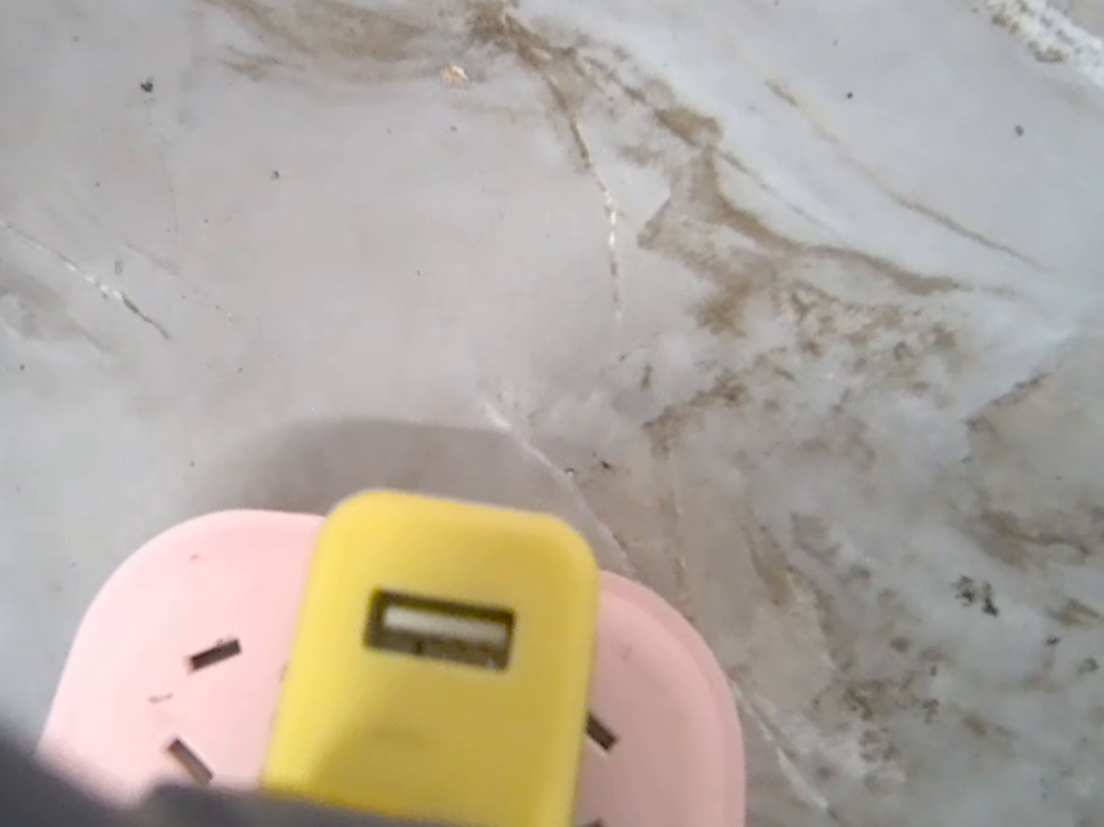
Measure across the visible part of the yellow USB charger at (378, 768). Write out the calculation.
Real size ≈ 2.5 cm
Endpoints: (267, 753), (575, 797)
Apparent size = √((575 − 267)² + (797 − 753)²) = 311 px
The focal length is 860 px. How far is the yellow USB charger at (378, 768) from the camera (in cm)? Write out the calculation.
Depth = focal length × real size ÷ apparent size = 860 × 2.5 ÷ 311 = 6.9 cm
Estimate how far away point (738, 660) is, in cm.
14.7
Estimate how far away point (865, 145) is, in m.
0.171
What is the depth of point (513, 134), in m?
0.175
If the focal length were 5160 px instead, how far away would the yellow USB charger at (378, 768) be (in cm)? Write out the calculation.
Depth = focal length × real size ÷ apparent size = 5160 × 2.5 ÷ 311 = 41.5 cm
